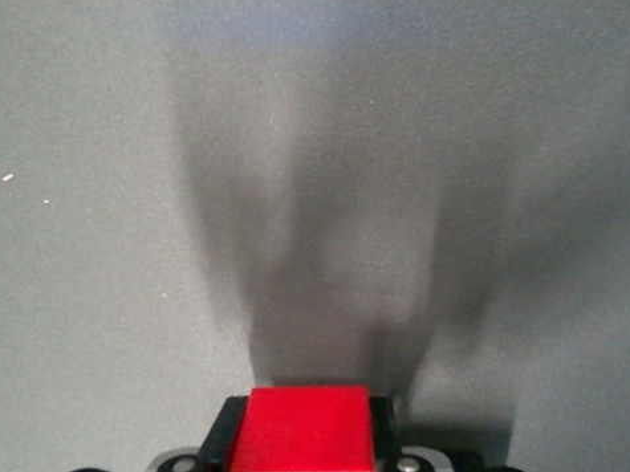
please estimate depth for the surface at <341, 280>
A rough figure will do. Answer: Approximately 14 cm
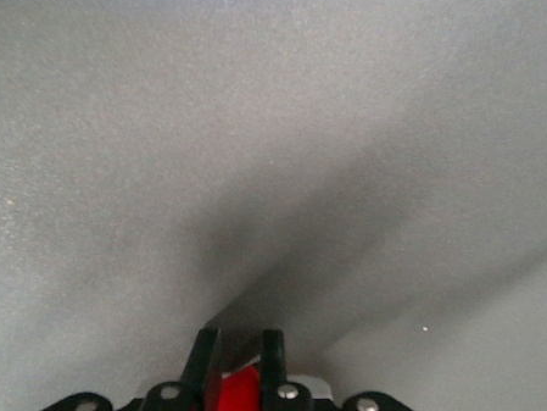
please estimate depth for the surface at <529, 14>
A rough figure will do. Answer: Approximately 14 cm
